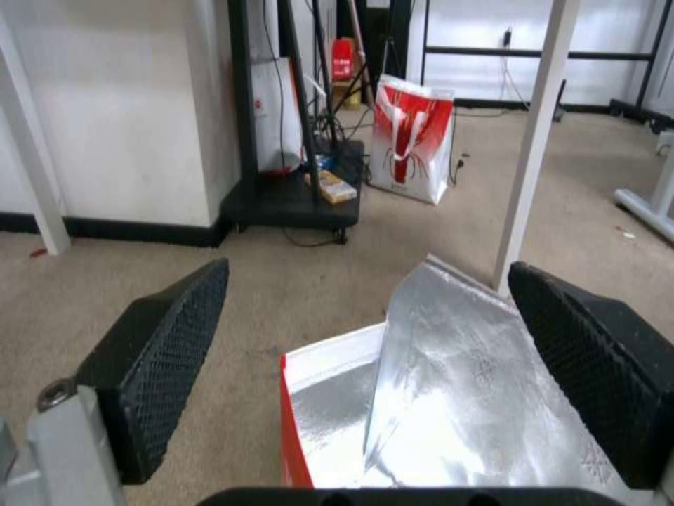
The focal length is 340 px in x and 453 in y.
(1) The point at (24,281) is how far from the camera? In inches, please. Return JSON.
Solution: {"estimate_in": 33.8}
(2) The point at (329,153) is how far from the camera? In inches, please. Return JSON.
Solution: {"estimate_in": 52.8}
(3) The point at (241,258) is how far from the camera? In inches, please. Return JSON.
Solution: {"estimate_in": 37.4}
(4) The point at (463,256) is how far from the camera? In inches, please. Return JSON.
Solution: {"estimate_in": 39.4}
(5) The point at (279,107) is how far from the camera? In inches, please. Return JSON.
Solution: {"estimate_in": 41.5}
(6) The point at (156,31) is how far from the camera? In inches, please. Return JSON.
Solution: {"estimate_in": 31.3}
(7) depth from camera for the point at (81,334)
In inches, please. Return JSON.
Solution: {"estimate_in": 28.6}
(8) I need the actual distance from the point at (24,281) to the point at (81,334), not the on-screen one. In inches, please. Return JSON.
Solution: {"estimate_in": 11.4}
